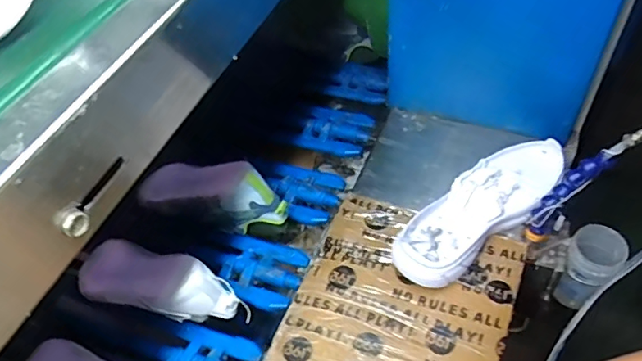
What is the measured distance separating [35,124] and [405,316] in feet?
1.44

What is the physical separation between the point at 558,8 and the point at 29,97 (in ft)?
2.00

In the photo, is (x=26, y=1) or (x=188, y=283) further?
(x=188, y=283)

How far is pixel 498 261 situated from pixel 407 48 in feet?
1.08

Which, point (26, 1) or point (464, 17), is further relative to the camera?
point (464, 17)

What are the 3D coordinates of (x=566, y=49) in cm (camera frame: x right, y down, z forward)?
(34.1, -18.2, 69.9)

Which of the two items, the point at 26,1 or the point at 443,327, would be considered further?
the point at 443,327

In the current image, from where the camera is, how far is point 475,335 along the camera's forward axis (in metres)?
0.58

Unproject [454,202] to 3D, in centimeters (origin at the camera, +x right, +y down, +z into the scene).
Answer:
(17.6, 2.9, 66.5)

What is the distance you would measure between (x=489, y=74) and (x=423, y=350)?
0.42 metres

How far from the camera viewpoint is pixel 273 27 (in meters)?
1.00

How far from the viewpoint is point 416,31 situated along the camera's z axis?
2.396ft

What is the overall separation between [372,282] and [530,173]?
0.893 ft

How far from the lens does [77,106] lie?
1.015ft

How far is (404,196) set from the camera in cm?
72.2

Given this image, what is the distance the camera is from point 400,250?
610mm

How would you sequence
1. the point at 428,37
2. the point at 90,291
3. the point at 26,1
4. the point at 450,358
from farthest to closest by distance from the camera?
the point at 428,37
the point at 90,291
the point at 450,358
the point at 26,1

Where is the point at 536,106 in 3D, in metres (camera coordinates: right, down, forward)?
(0.334, -0.115, 0.781)

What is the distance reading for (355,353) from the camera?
57.8 centimetres

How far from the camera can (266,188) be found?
680mm

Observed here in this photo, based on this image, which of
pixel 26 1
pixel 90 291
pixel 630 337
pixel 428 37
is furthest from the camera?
pixel 630 337

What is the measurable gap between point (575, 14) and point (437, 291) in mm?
399

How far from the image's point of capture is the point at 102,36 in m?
0.35
